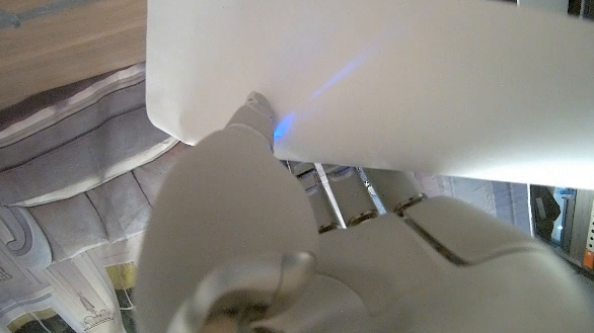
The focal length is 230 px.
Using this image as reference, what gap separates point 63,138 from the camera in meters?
0.578

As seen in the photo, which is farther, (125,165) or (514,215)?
(514,215)

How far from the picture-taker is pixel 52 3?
0.253 m

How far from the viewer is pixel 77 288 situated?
68.8 centimetres

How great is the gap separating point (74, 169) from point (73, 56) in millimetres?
343

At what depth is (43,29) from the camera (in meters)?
0.294

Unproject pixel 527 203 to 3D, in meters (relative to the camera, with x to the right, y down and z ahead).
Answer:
(0.648, 0.097, 0.639)

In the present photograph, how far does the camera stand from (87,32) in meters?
0.334

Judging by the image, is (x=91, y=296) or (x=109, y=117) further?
(x=91, y=296)

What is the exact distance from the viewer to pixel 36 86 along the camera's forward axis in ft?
1.575

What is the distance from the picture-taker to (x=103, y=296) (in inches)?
27.70

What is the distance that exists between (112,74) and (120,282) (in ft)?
1.768

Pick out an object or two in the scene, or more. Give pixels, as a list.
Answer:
- paper (380, 73)

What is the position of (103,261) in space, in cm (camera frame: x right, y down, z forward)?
(-58.7, 26.7, 67.4)

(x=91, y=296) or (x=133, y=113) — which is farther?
(x=91, y=296)

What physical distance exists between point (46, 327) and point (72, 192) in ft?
1.503

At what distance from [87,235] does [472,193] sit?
111.6 centimetres

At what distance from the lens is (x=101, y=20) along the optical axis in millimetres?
316
